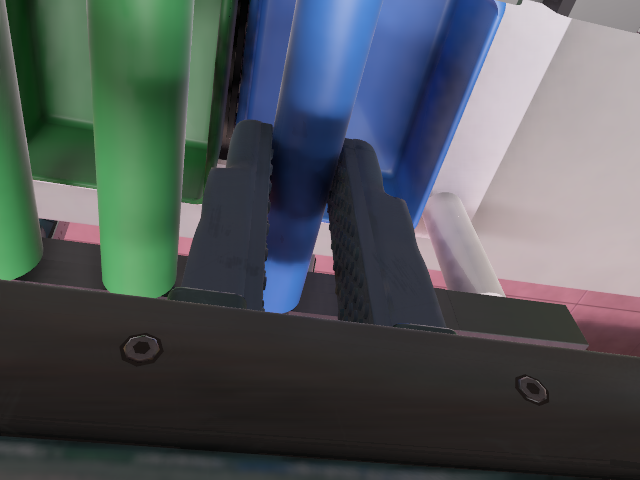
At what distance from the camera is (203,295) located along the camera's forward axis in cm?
8.0

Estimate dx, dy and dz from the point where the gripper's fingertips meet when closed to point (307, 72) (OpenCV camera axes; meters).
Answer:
(0.003, -0.016, -0.030)

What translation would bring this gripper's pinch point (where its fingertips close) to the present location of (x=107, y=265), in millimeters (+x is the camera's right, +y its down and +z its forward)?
(-61, 32, 6)

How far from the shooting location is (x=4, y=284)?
0.201 feet

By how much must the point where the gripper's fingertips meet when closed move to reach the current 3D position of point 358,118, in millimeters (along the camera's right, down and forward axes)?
(24, -32, 82)

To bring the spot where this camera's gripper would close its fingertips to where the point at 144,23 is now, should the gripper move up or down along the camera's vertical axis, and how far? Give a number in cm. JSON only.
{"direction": "up", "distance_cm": 2.4}

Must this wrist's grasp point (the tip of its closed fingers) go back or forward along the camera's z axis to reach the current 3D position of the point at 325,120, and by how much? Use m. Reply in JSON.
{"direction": "back", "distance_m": 0.023}

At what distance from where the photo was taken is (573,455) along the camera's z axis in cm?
6.0

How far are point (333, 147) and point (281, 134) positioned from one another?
0.014 m

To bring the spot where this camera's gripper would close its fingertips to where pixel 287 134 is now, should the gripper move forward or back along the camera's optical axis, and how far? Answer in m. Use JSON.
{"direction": "back", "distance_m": 0.019}

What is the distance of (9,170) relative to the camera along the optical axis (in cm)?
13.8

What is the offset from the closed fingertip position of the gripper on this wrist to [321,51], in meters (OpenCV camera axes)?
(0.006, -0.020, -0.034)

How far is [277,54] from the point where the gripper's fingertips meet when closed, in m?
0.083

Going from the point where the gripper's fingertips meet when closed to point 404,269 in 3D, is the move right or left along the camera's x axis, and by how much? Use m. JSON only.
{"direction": "right", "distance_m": 0.023}

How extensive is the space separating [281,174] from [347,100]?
2.7cm

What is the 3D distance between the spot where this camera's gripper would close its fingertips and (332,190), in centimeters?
1.4

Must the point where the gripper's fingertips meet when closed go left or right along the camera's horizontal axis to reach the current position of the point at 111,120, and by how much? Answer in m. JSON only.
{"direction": "left", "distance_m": 0.046}

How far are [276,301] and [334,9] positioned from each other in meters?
0.093

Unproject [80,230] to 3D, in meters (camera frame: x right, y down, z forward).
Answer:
(-0.636, -0.025, 1.332)

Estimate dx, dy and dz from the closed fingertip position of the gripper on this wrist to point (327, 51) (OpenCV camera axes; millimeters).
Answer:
(7, -20, -34)
